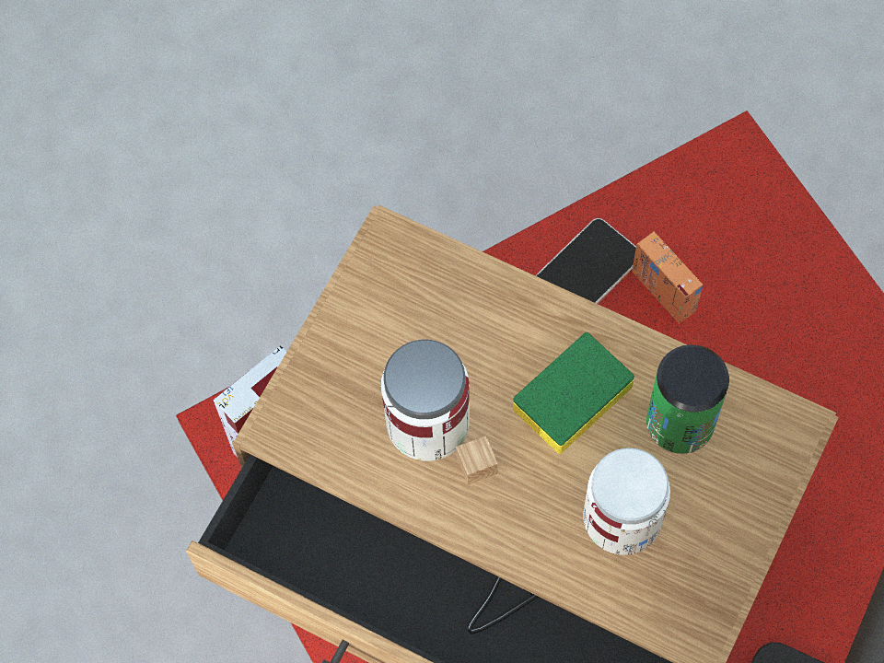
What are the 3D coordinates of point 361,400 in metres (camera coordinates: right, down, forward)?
(-0.079, 0.067, 1.786)

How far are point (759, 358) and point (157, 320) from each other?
107.7 cm

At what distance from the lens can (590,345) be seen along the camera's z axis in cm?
177.1

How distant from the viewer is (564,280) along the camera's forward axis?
2159mm

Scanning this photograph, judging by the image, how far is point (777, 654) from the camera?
1.98 m

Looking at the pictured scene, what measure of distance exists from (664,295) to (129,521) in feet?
3.21

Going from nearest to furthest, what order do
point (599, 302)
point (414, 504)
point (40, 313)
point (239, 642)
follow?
1. point (414, 504)
2. point (599, 302)
3. point (239, 642)
4. point (40, 313)

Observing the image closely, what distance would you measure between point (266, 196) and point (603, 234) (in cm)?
87.5

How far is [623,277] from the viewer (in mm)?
2163

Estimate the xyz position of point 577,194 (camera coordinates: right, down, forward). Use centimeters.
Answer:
(21.6, -21.8, 290.0)

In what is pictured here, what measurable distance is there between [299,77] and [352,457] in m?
1.35

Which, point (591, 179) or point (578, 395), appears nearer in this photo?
point (578, 395)

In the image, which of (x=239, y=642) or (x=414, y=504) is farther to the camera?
(x=239, y=642)

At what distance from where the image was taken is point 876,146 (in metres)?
2.92

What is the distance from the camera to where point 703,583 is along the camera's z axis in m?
1.71

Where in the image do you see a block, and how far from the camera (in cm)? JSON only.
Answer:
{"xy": [477, 459], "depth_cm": 172.6}

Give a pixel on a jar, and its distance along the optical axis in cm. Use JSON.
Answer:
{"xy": [626, 501], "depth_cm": 162.9}

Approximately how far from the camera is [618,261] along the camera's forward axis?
2.17 metres

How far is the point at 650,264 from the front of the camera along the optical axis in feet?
6.90
